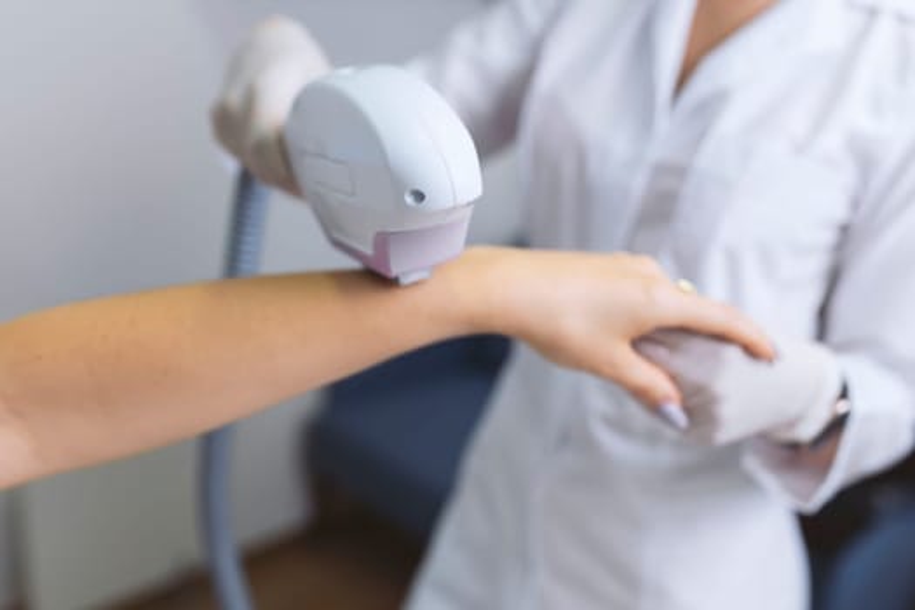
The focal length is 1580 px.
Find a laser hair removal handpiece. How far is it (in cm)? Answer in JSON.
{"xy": [384, 168], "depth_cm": 75.0}
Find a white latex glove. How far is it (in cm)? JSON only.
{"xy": [748, 387], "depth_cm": 98.3}
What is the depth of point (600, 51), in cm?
110.3
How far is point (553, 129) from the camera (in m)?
1.09
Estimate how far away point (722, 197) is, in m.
1.03
